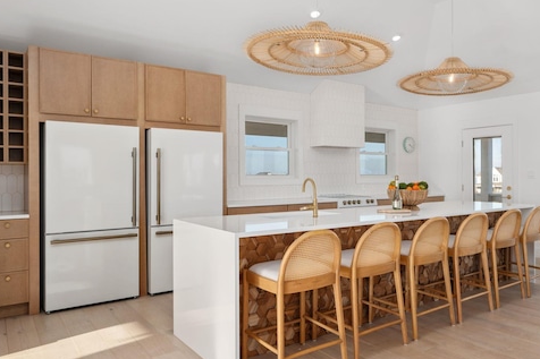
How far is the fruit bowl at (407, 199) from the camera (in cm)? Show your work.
Endpoints: (388, 198), (427, 198)
Actual size ≈ 34.4 cm
Size in the image = 427 − 388 = 39 px
Focal length ≈ 450 px
Depth = focal length × actual size ÷ size in the image = 450 × 34.4 ÷ 39 = 396.9 cm
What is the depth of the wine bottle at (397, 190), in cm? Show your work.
Endpoints: (397, 175), (397, 210)
Actual size ≈ 29.9 cm
Size in the image = 210 − 175 = 35 px
Depth = focal length × actual size ÷ size in the image = 450 × 29.9 ÷ 35 = 384.4 cm
